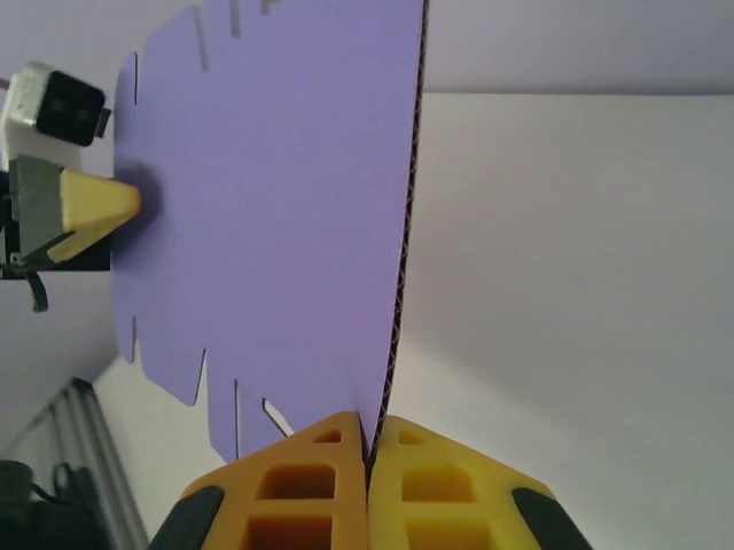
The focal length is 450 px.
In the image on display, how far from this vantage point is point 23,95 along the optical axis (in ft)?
0.89

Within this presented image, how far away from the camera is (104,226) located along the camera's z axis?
0.811ft

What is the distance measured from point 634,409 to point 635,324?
69 millimetres

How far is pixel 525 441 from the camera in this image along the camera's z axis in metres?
0.34

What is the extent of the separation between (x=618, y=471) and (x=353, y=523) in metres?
0.31

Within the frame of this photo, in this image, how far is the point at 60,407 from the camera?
0.71m

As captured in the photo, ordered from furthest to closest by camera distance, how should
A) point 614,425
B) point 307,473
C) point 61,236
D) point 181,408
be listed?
point 181,408
point 614,425
point 61,236
point 307,473

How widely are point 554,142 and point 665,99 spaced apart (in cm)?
11.5

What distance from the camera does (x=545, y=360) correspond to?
0.37 meters

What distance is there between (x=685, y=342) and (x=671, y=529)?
0.13 meters

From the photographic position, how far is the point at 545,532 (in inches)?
2.15

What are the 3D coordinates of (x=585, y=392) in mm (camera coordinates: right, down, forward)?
(165, 91, 340)

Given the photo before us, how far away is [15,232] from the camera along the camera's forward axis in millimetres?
258

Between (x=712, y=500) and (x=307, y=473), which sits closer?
(x=307, y=473)

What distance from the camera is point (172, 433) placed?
1.818ft

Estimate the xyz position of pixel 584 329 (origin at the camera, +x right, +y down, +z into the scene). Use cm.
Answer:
(17.8, 4.6, 37.1)

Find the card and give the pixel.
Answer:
(287, 172)

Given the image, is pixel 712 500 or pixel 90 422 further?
pixel 90 422
